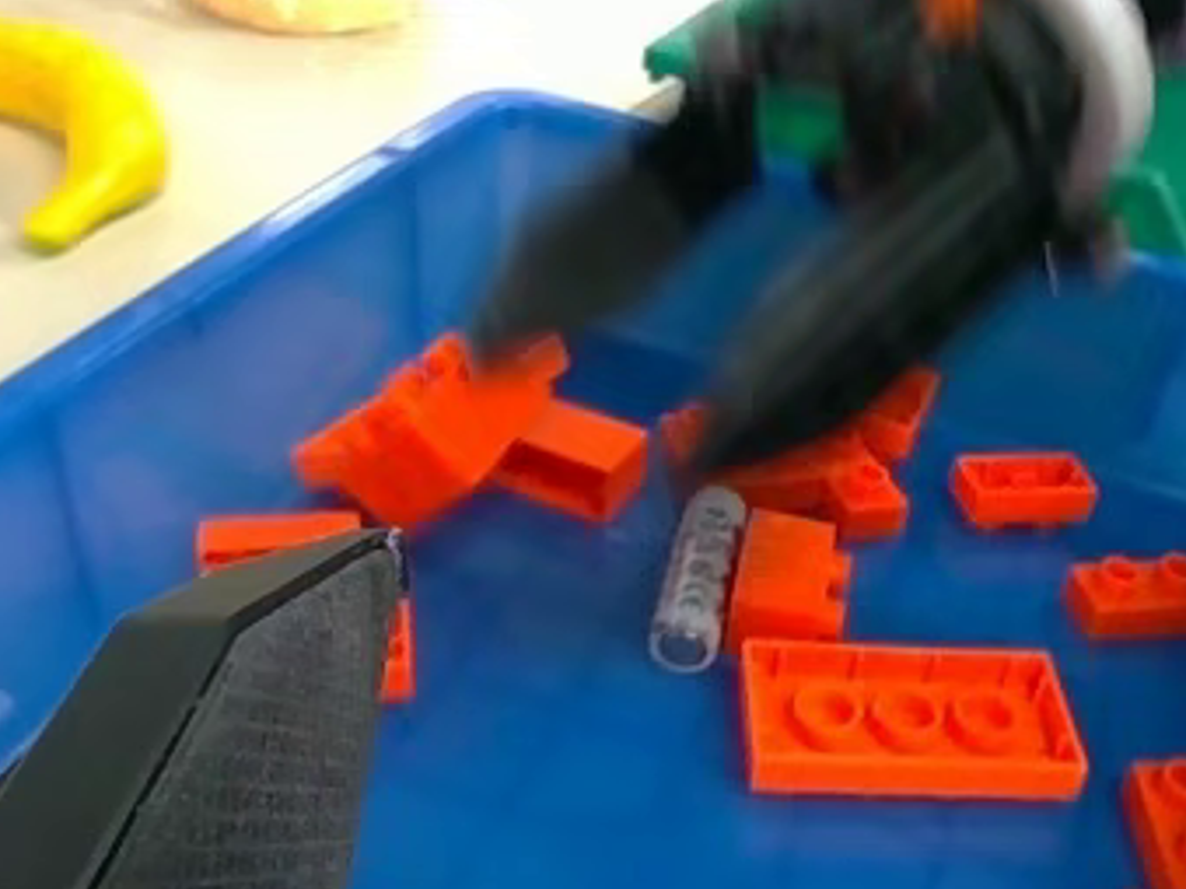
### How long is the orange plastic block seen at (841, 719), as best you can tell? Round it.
0.06m

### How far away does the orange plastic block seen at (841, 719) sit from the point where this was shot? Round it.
0.25m

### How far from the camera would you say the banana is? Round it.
0.43m

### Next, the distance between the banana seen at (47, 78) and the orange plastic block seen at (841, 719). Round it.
0.34m

